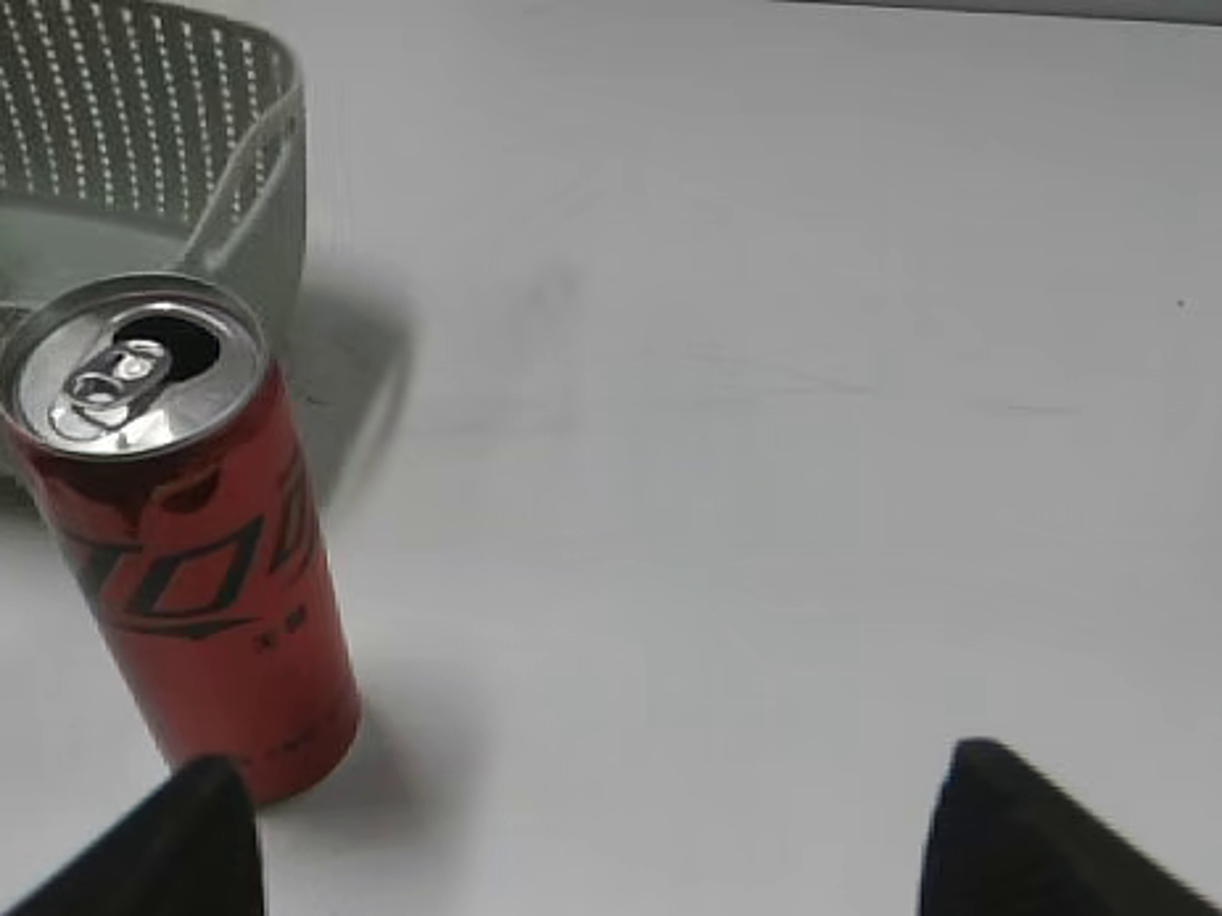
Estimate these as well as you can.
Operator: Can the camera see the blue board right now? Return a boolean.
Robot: False
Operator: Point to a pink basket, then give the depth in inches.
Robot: Not in this picture
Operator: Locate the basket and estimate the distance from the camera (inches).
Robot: 27,183, 19.4 in
